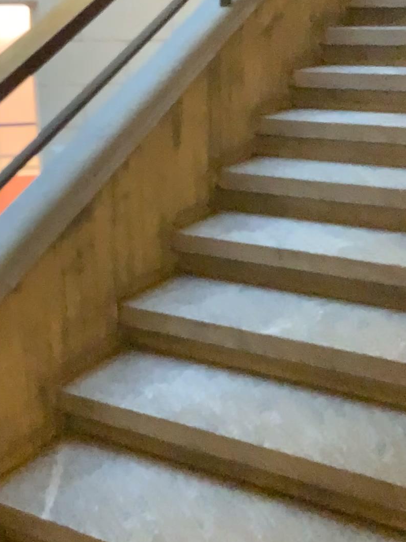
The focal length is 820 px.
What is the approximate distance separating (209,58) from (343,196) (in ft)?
2.21

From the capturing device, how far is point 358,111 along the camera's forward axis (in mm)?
3161

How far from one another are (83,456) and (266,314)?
0.66 m

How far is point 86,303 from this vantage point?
2417 millimetres

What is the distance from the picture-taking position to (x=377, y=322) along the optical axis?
2329 mm

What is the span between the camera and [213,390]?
2301 millimetres

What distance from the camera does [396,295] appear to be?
241cm

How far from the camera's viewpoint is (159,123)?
2637mm

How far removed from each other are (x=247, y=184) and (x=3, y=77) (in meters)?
1.16

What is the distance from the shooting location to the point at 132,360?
250 cm

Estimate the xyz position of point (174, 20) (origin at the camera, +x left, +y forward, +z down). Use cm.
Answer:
(10, 279, -85)

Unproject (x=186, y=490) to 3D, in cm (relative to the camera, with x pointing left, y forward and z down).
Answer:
(4, 210, 56)

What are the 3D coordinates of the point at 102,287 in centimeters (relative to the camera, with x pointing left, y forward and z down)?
(30, 247, 5)

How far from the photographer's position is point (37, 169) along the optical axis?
2510mm

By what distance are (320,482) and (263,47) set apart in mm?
1838

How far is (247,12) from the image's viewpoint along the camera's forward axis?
121 inches
